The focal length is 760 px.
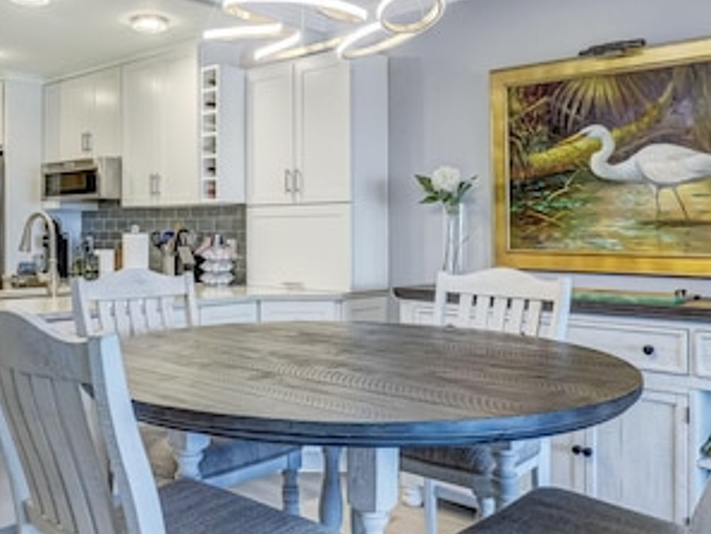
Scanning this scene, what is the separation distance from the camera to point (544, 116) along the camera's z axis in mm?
3461

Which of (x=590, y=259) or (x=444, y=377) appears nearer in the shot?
(x=444, y=377)

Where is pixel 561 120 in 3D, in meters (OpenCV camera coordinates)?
(0.87, -0.64, 3.42)

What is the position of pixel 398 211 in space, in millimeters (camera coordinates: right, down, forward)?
(201, -286, 3945)

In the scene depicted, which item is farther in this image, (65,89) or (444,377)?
(65,89)

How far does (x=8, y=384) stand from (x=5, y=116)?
13.5ft

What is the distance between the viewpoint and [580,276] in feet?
11.3

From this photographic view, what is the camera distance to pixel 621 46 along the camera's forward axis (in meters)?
3.24

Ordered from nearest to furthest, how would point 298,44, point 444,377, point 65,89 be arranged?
point 444,377 < point 298,44 < point 65,89

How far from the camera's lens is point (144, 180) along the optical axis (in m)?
4.38

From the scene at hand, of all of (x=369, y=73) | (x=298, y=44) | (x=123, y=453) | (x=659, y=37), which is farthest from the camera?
(x=369, y=73)

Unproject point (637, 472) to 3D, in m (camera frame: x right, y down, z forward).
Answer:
(0.97, 0.72, 2.91)

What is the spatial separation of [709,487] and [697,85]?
2224 mm

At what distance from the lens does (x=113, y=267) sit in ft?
14.7

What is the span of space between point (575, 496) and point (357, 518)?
519 millimetres

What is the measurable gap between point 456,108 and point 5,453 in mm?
2814

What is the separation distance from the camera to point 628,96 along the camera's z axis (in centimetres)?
327

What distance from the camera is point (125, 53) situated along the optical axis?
4.35 metres

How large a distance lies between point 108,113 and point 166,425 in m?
3.67

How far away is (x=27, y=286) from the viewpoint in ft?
13.2

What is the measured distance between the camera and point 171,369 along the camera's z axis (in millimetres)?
1678

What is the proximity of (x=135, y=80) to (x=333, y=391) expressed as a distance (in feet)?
11.3

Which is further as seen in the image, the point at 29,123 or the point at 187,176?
the point at 29,123
